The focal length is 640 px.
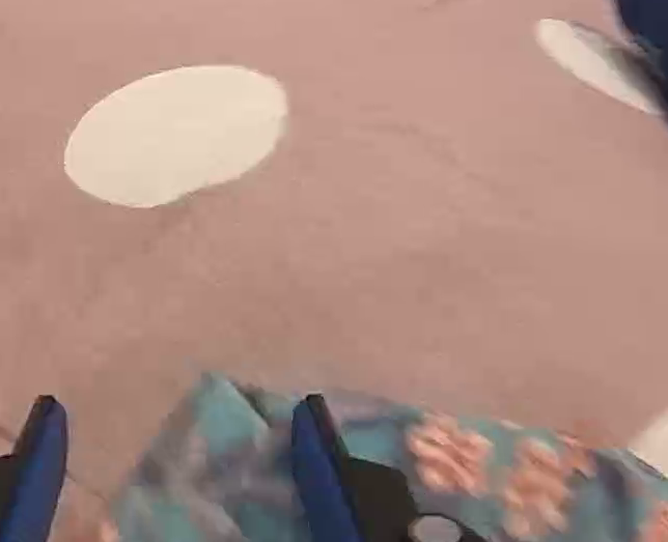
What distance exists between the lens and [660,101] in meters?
0.249

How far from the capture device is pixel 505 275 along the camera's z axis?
0.173 meters

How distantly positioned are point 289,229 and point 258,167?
23mm

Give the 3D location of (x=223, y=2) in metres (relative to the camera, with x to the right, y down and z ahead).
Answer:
(-0.040, -0.105, 0.232)

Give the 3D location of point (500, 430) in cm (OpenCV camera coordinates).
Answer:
(4.1, 3.7, 14.5)

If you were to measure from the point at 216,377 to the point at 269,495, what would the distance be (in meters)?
0.032

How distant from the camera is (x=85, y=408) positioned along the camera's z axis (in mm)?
139

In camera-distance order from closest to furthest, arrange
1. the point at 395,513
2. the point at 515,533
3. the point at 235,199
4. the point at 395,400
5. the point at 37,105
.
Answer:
1. the point at 395,513
2. the point at 515,533
3. the point at 395,400
4. the point at 235,199
5. the point at 37,105

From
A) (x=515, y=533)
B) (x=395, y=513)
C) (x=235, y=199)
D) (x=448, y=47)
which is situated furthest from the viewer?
(x=448, y=47)

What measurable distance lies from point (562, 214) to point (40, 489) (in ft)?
0.526

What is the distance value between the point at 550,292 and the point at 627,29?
0.532 feet

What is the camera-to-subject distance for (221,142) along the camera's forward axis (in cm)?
18.5

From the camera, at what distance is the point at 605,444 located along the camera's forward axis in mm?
152

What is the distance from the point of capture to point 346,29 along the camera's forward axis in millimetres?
224

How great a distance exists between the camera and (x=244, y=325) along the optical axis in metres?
0.155

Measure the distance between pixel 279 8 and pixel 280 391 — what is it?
0.152 metres

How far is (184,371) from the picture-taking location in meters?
0.147

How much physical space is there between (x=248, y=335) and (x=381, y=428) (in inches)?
1.59

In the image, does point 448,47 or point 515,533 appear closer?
point 515,533

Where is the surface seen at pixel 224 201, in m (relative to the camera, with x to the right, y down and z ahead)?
(-0.030, -0.019, 0.173)

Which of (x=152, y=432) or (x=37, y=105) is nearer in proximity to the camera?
(x=152, y=432)

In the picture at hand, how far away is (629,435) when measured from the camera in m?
0.154

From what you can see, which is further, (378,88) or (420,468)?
(378,88)
